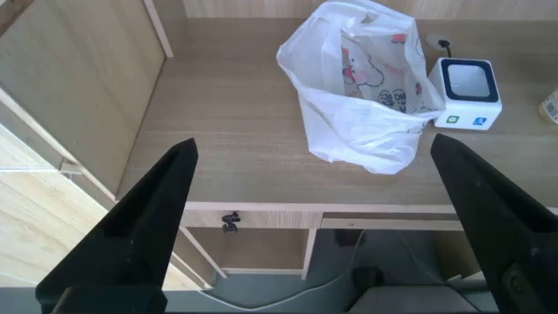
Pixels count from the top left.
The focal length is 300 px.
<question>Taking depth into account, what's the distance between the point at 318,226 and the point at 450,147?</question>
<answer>462 millimeters</answer>
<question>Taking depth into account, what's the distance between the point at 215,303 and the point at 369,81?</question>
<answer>831 millimeters</answer>
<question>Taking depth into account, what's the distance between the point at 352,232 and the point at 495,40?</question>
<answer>724 millimeters</answer>
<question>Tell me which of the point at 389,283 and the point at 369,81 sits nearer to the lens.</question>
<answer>the point at 369,81</answer>
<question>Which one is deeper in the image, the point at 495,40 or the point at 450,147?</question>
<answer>the point at 495,40</answer>
